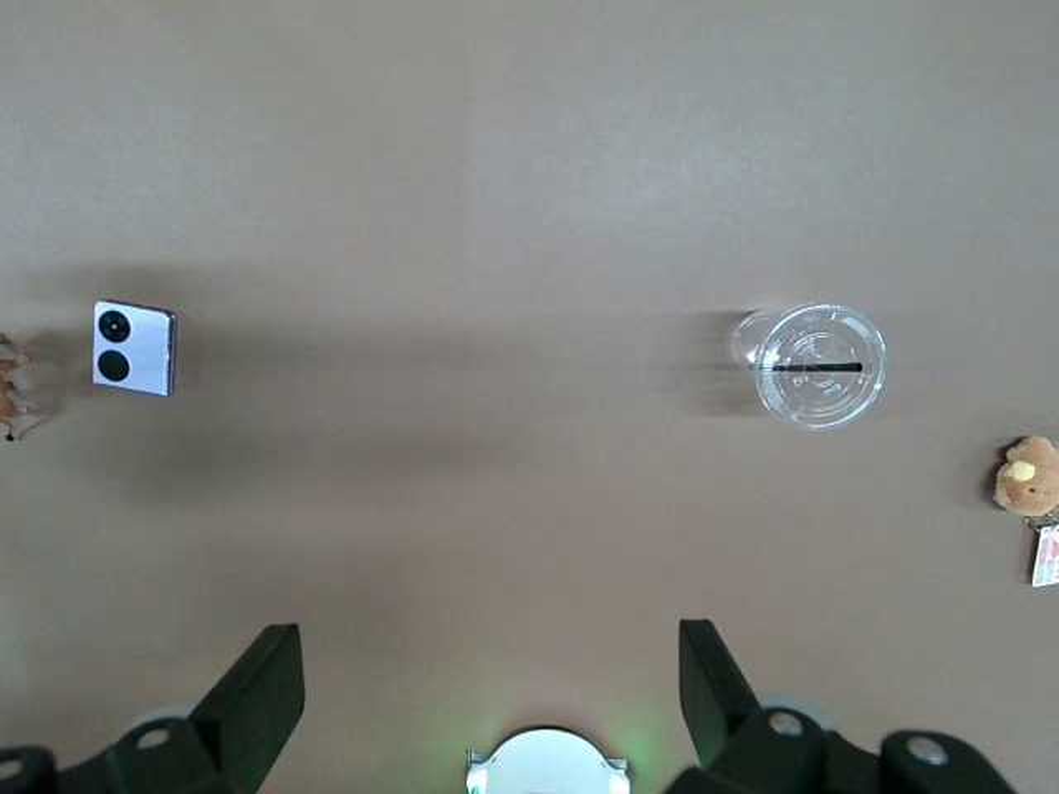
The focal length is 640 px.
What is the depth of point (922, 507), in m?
0.653
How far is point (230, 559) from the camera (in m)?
0.696
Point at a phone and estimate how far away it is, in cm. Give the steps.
Pixel: (134, 348)
Edges: (131, 391), (135, 305)
Size in pixels = √((135 − 131)² + (391 − 305)²) = 86 px
Real size ≈ 8.7 cm
Distance = focal length × real size ÷ size in pixels = 640 × 8.7 ÷ 86 = 64.7 cm
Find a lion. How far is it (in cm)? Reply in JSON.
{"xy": [4, 394], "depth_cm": 63.9}
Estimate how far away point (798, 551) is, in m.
0.670
